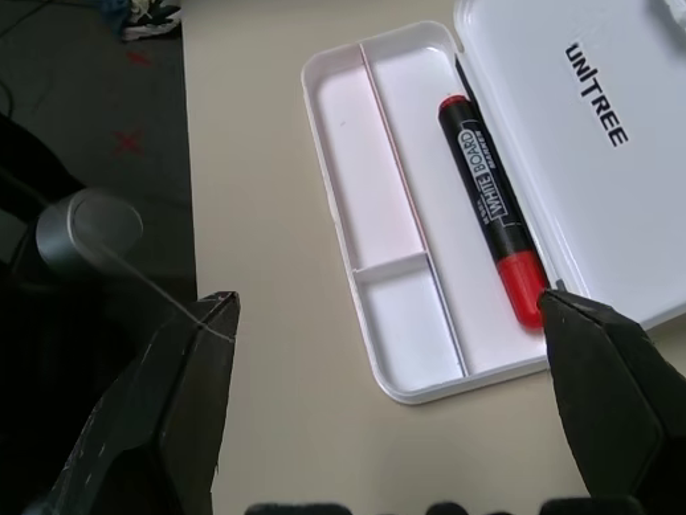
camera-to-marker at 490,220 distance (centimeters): 23.8
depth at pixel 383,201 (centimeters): 26.7
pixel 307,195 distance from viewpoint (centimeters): 28.1
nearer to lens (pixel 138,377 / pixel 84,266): pixel 138,377
